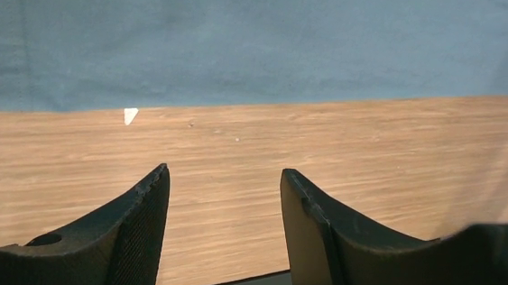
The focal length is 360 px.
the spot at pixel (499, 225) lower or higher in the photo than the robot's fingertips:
lower
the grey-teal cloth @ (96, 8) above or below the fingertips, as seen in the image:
above
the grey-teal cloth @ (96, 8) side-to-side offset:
left 8 centimeters
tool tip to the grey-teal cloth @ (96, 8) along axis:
11 centimeters
